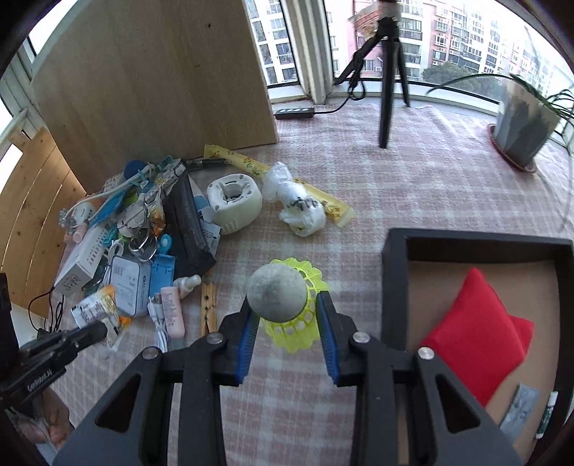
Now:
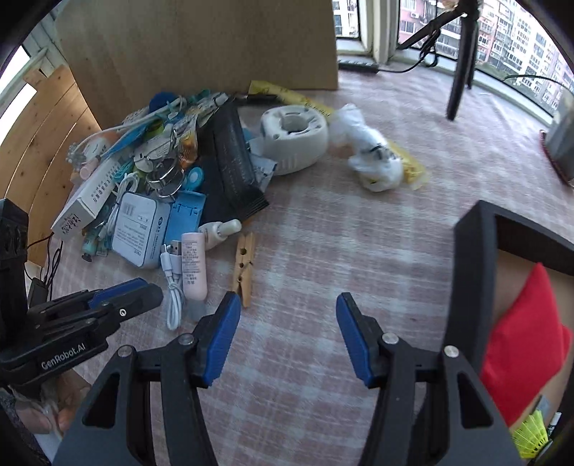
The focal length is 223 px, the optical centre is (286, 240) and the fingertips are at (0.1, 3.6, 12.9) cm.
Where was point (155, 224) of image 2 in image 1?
[140, 281]
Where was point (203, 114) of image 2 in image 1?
[167, 184]
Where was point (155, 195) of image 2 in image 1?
[138, 259]
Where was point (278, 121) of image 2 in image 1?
[220, 192]
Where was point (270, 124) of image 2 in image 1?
[213, 197]
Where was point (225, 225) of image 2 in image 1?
[189, 279]
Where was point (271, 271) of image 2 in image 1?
[229, 310]
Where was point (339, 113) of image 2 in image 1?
[270, 173]
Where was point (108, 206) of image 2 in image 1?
[101, 266]
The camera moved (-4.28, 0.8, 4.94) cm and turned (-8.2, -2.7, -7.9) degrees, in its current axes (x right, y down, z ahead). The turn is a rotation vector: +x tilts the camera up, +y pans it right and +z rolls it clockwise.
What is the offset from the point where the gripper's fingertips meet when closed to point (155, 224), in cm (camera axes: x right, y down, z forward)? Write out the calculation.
Match in image 1: (140, 281)
Lens distortion: too large to triangulate
Depth by eye ~ 17.5 cm
Right of the camera ~ -11.8 cm
Down from the camera ~ -1.5 cm
From the fingertips = (right, down, depth) - fingertips = (-11.8, -1.5, 17.5) - (0.1, 3.6, 12.9) = (-11.9, -5.1, 4.6) cm
Between the fingers? no
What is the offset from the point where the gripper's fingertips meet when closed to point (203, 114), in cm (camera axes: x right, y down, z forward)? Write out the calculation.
Match in image 1: (167, 184)
Lens distortion: too large to triangulate
Depth by eye ~ 21.9 cm
Right of the camera ~ -9.8 cm
Down from the camera ~ -14.8 cm
From the fingertips = (right, down, depth) - fingertips = (-9.8, -14.8, 21.9) - (0.1, 3.6, 12.9) = (-9.9, -18.4, 9.0) cm
Between the fingers? no
